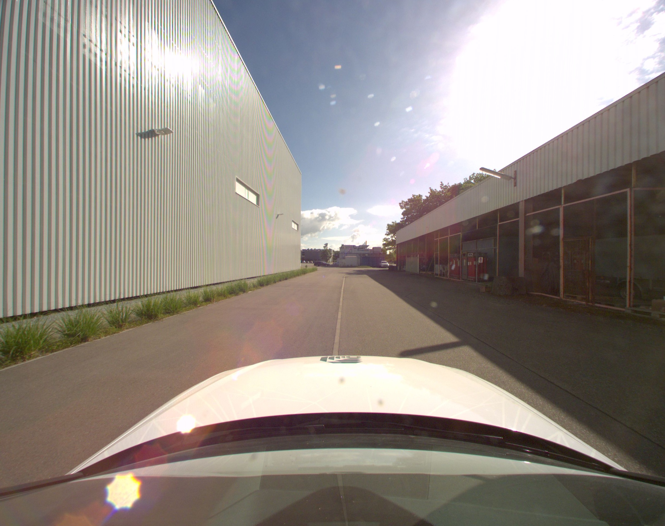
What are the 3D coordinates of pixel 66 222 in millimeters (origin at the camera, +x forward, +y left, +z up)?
(6225, 6768, 967)

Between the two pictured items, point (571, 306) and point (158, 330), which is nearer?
point (158, 330)

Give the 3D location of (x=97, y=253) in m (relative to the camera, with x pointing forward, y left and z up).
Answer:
(6.99, 6.73, 0.22)

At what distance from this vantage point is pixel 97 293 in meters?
6.99

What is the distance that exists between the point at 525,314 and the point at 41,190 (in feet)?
39.9

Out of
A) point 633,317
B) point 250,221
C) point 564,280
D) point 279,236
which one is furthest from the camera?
point 279,236

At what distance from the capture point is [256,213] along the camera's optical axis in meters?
19.3

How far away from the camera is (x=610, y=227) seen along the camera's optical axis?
20.4 meters

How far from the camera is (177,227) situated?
405 inches

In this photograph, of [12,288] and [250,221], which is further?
[250,221]

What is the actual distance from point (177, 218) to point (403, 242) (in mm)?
31215

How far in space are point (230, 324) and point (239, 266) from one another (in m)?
11.1

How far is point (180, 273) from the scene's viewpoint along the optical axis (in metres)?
10.5

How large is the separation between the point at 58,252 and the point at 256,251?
1331cm

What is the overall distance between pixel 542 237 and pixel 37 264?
36.9 meters

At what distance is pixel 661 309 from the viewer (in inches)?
233

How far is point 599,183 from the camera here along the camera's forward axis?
12368mm

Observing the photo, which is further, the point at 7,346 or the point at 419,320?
the point at 419,320

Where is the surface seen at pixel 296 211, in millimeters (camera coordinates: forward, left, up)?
(34618, 5579, 6820)

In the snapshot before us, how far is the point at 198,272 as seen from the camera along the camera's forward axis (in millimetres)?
11770

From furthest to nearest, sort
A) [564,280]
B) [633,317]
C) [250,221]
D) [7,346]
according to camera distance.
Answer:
[250,221] → [564,280] → [633,317] → [7,346]

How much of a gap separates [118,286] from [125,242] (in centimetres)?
137

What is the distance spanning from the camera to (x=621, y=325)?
524cm
